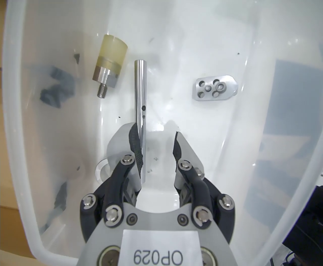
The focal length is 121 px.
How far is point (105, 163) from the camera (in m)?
0.15
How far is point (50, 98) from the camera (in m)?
0.08
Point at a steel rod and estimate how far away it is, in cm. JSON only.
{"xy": [140, 101], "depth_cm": 13.4}
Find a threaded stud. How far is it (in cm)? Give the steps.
Pixel: (109, 66)
Endpoints: (100, 97), (117, 37)
Span in pixels = √((117 - 100)² + (97 - 37)²) = 62 px
True span ≈ 6.0 cm
Depth = focal length · true span / span in pixels = 121 · 6.0 / 62 = 11.7 cm
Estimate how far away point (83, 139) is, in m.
0.13
